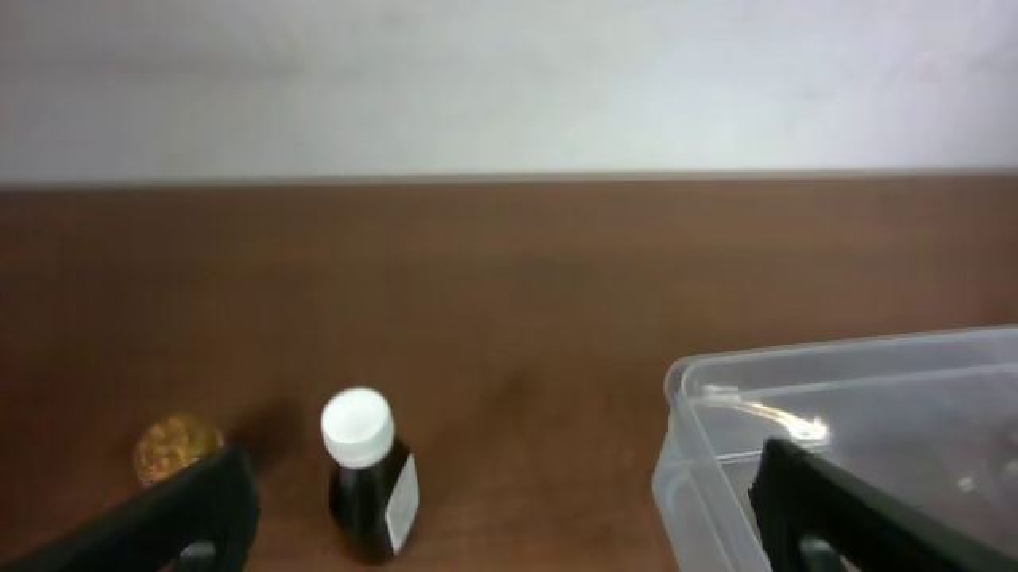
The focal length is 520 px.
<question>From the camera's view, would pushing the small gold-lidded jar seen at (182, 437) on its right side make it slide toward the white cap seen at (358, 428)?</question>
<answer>no</answer>
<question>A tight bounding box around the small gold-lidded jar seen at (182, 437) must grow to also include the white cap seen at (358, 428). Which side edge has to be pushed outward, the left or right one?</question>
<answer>right</answer>
